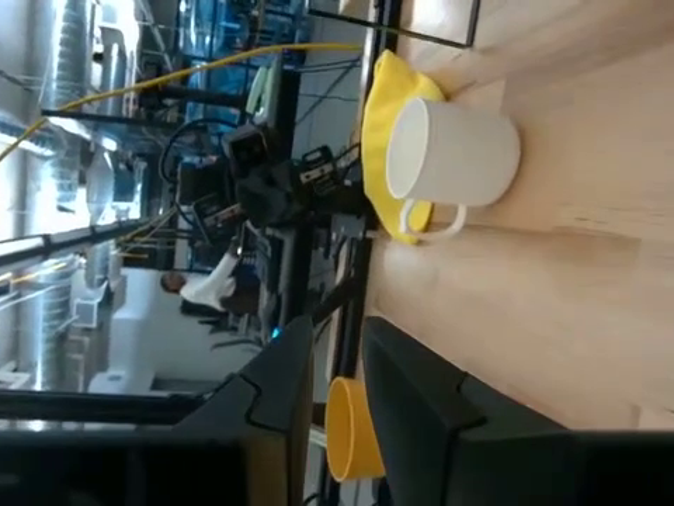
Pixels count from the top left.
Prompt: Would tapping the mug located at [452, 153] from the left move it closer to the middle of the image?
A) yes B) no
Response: B

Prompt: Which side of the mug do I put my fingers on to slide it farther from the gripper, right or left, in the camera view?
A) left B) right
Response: A

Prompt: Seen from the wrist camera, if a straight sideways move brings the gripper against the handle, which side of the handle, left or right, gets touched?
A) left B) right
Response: A

